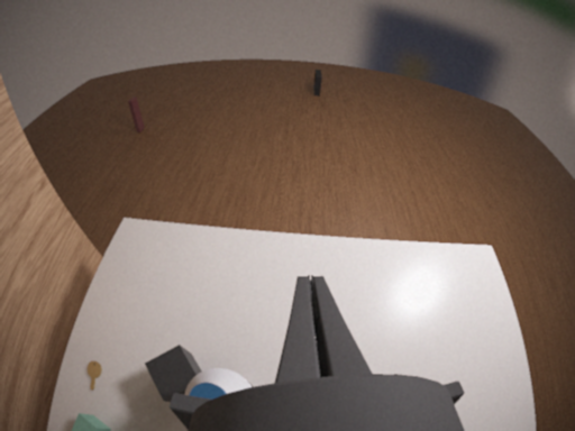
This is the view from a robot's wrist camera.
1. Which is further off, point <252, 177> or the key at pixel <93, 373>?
point <252, 177>
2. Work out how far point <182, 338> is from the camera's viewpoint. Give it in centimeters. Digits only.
32
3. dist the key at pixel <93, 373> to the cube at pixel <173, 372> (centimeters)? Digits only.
16
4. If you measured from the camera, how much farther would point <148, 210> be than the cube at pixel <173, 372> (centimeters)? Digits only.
117
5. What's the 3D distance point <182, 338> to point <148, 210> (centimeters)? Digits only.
131
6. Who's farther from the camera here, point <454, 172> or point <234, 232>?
point <454, 172>
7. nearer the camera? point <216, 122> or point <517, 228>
point <517, 228>
